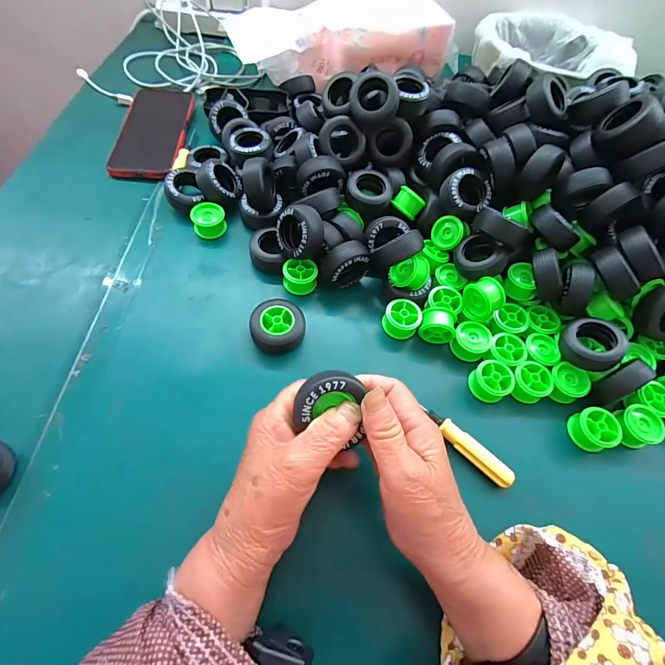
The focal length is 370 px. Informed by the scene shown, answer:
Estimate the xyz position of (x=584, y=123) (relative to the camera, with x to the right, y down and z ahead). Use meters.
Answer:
(0.262, -0.218, 0.388)

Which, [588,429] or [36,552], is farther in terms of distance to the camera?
[588,429]

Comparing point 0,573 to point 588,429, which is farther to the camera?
point 588,429

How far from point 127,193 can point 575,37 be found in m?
0.75

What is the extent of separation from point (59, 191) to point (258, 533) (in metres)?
0.44

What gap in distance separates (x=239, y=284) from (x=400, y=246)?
165 millimetres

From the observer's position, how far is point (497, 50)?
1.716 feet

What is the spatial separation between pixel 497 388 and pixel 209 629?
0.27 metres

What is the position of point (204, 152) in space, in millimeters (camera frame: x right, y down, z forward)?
(-153, -216, 447)

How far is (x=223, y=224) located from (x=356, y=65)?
0.35 m

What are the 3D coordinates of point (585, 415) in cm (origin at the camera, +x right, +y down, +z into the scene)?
(21.7, 7.1, 32.0)

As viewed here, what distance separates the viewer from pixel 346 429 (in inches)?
8.72

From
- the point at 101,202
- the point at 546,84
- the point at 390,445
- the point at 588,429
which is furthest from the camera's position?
the point at 101,202

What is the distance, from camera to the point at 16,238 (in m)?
0.38

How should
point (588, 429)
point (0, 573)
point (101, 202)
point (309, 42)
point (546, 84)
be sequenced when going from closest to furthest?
point (0, 573) < point (588, 429) < point (546, 84) < point (101, 202) < point (309, 42)

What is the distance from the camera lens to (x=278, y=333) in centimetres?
33.2

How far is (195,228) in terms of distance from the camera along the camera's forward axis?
405 millimetres

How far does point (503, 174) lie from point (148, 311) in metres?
0.36

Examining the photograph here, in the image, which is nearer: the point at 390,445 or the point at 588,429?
the point at 390,445

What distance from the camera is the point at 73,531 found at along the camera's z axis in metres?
0.26

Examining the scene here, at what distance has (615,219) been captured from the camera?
37.2 cm

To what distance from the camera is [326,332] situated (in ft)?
1.18

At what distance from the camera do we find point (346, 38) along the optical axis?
20.67 inches
